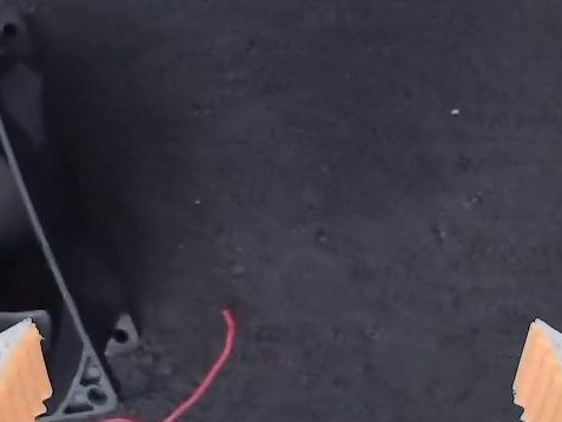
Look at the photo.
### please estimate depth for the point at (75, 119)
The camera is 149 mm from the point at (75, 119).

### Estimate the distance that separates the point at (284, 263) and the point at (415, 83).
About 54 mm apart.

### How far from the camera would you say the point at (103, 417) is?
Somewhere near 174 mm.

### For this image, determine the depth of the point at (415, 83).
147 mm from the camera.

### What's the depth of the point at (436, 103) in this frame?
Close to 148 mm.

